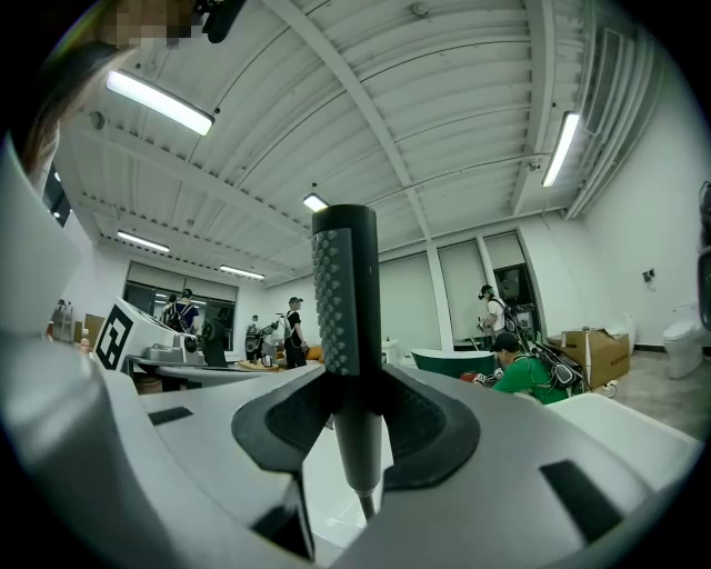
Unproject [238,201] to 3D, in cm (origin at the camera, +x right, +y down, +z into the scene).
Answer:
(-163.7, -111.2, 189.2)

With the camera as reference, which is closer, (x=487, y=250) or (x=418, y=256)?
(x=487, y=250)

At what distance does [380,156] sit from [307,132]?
86.1cm

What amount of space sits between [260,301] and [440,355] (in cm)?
548.9

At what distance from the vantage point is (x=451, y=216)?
2.77 m

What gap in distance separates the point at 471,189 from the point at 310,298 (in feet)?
14.72

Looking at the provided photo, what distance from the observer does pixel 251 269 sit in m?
4.35

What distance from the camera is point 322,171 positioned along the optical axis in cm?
185.9

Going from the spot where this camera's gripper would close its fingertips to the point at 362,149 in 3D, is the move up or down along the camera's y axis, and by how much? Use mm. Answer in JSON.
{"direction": "up", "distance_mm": 1550}

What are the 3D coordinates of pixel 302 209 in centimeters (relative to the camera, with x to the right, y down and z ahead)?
(-87.7, -117.4, 250.2)

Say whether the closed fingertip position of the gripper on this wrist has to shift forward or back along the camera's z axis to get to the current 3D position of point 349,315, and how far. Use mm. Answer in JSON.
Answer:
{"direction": "back", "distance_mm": 35}

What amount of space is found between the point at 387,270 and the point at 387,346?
1.72 m

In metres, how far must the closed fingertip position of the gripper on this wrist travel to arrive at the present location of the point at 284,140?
2.15

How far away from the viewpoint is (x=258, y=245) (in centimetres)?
340.7

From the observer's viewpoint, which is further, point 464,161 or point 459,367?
point 459,367

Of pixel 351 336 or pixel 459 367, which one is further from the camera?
pixel 459 367

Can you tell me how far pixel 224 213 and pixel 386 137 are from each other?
8.842ft

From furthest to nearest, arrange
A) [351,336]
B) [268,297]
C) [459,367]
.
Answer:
[268,297]
[459,367]
[351,336]

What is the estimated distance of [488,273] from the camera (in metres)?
2.61

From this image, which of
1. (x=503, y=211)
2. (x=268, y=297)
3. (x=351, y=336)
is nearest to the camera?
(x=351, y=336)

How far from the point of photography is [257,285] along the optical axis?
527.7 cm

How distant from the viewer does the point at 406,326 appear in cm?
335.4

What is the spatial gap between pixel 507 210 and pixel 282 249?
4785 millimetres

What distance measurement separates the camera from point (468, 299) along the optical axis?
2.86 meters

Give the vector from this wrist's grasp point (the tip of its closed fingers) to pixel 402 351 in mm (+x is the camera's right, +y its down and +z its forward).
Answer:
(952, 1391, 3168)

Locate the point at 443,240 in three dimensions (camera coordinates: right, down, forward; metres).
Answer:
(1.799, -0.870, 3.206)

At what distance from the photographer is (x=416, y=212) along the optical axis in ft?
8.26
